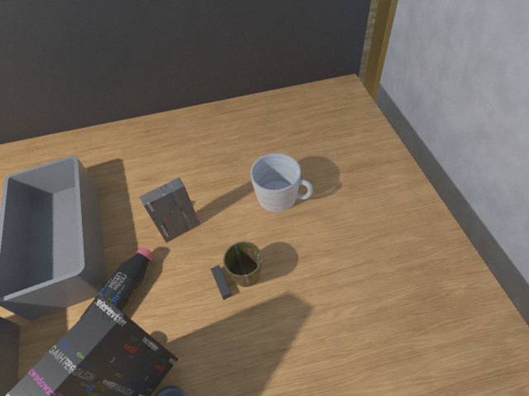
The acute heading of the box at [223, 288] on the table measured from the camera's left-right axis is 65°.
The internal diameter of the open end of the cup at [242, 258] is 6.1 cm.
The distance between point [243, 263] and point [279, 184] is 19.8 cm.
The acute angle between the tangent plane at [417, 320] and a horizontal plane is 0°.
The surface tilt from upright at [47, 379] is 90°.
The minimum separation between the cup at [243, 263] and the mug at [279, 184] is 10.4 cm.
